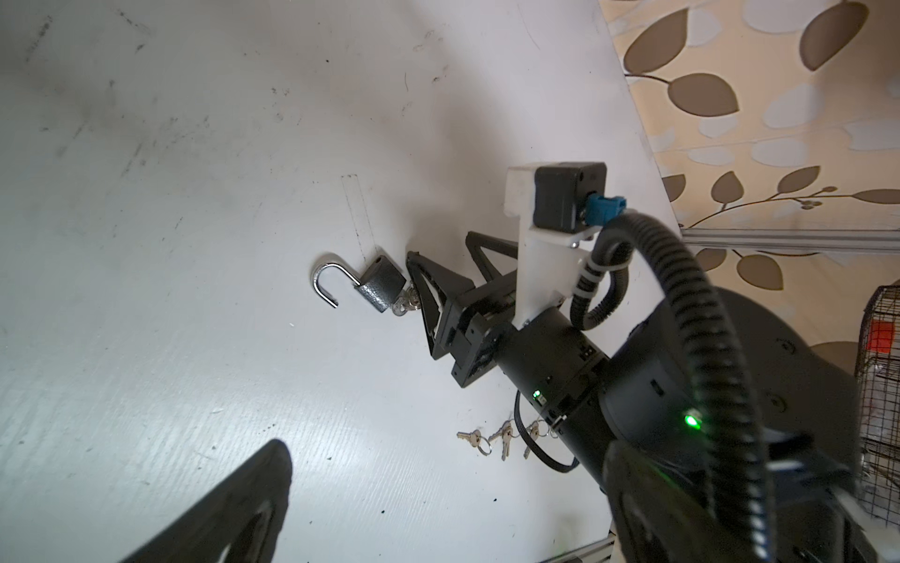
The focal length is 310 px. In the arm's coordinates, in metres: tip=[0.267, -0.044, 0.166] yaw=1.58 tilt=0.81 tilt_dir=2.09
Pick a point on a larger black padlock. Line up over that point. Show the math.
Larger black padlock: at (382, 282)
Going straight down, the gripper lands at: (286, 343)
Gap right in the picture ~ 0.066 m
Gap up in the picture ~ 0.033 m
Picture right, in the arm's axes = (cos(yaw), sin(yaw)) = (cos(1.58), sin(1.58)) = (-0.009, 1.000)
Picture up, in the arm's axes = (-sin(yaw), cos(yaw)) = (-1.000, -0.009)
Move = gap right * picture right + gap up * picture up = 0.066 * (-0.009, 1.000) + 0.033 * (-1.000, -0.009) = (-0.034, 0.066) m
Goal = tip + move = (0.267, -0.044) + (-0.034, 0.066) = (0.233, 0.022) m
Length of the move = sqrt((-0.034)**2 + 0.066**2) = 0.074 m
Lined up before the move (within 0.02 m)? 0.074 >= 0.02, so no
